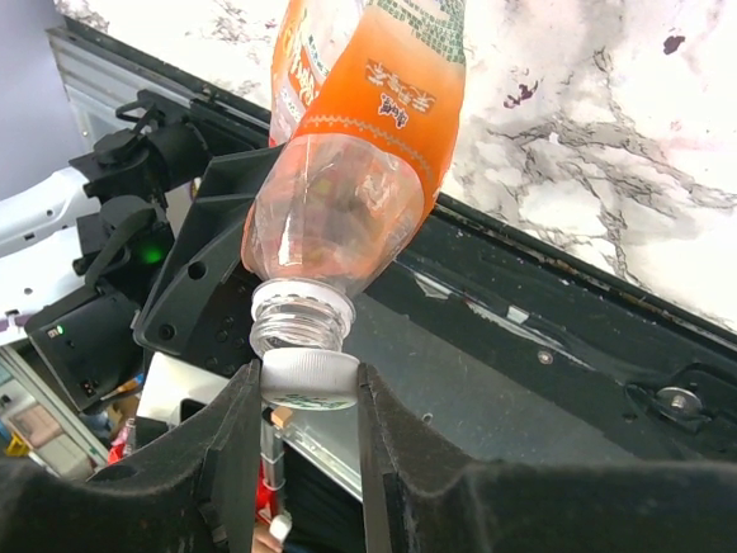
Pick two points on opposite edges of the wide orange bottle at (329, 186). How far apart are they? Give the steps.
Actual size: about 4.9 cm
Edge pixels: (275, 165), (420, 223)
Size in pixels = sqrt((420 - 275)^2 + (223 - 165)^2) = 156 px
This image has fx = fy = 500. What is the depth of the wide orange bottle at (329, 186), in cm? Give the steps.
Depth = focal length * actual size / size in pixels = 500 * 4.9 / 156 = 15.7 cm
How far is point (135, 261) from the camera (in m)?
0.352
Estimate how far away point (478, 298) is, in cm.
42.8
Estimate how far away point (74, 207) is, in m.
0.446
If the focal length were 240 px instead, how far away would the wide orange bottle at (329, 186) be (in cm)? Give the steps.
Depth = focal length * actual size / size in pixels = 240 * 4.9 / 156 = 7.5 cm
